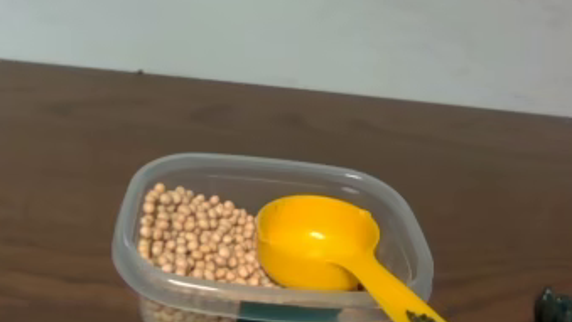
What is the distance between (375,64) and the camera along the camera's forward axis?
625 millimetres

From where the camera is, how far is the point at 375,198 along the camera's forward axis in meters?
0.32

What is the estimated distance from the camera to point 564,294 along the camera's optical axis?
1.285 ft

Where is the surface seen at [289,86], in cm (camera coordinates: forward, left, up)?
(62.6, -0.2, 8.4)

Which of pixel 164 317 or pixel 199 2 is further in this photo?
pixel 199 2

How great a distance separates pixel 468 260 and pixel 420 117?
241mm

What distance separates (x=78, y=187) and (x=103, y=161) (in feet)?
0.14

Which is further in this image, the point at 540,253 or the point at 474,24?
the point at 474,24

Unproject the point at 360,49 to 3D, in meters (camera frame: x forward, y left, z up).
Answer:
(0.614, -0.080, 0.123)

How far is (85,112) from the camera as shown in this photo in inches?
19.67

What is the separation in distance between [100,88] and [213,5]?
0.15 m

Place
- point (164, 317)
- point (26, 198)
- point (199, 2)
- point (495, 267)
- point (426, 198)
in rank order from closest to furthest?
point (164, 317) → point (26, 198) → point (495, 267) → point (426, 198) → point (199, 2)

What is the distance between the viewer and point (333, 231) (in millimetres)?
294

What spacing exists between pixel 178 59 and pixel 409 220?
14.76 inches

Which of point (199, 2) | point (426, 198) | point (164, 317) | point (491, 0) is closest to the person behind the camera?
point (164, 317)

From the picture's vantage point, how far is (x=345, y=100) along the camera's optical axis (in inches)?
24.36

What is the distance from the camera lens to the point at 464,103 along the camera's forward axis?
2.176 ft

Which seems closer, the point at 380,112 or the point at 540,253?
the point at 540,253

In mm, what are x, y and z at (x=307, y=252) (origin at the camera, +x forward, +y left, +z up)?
(280, -10, -46)

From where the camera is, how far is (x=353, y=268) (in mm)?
257

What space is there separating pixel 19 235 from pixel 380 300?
0.24 meters

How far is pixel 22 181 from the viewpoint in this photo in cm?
39.4

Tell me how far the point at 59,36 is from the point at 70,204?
0.26 metres
